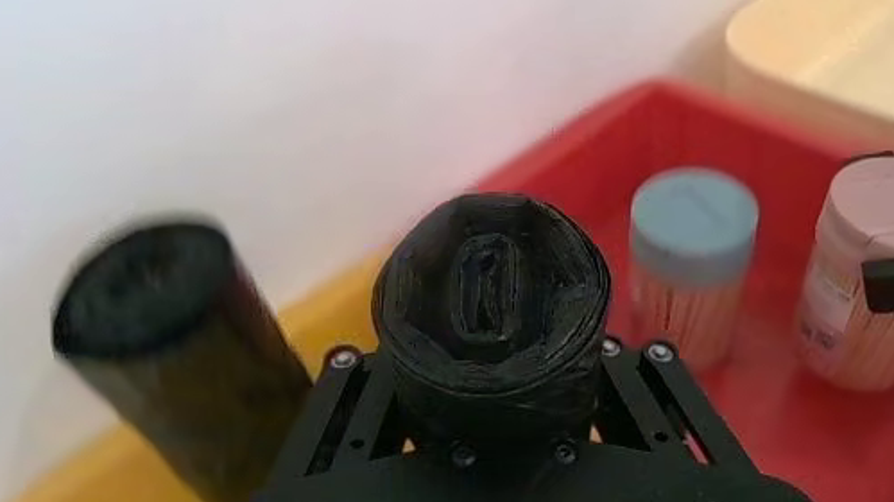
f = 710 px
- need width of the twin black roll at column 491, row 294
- Roughly 39 millimetres.
